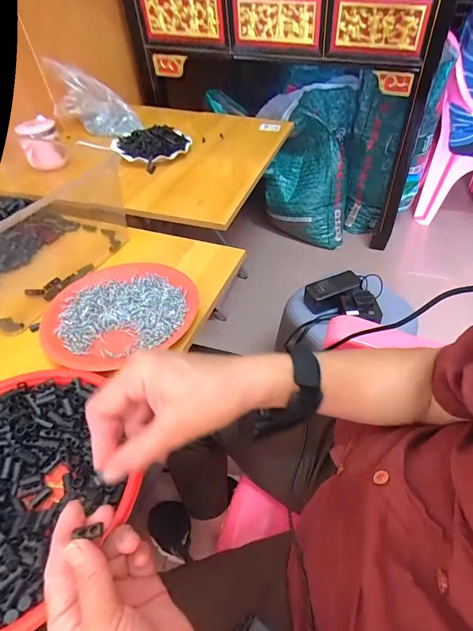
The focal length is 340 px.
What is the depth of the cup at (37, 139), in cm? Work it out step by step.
Edges: (36, 115), (58, 169)
Physical span: about 12.6 cm
Span in the image = sqrt((58 - 36)^2 + (169 - 115)^2) = 58 px
Depth = focal length * physical span / span in the image = 340 * 12.6 / 58 = 73.9 cm
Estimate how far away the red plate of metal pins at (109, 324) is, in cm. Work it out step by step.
Edges: (42, 346), (194, 284)
Physical span: about 22.5 cm
Span in the image = sqrt((194 - 42)^2 + (346 - 284)^2) = 164 px
Depth = focal length * physical span / span in the image = 340 * 22.5 / 164 = 46.6 cm
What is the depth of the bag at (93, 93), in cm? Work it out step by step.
Edges: (44, 65), (143, 124)
Physical span: about 29.9 cm
Span in the image = sqrt((143 - 44)^2 + (124 - 65)^2) = 115 px
Depth = focal length * physical span / span in the image = 340 * 29.9 / 115 = 88.4 cm
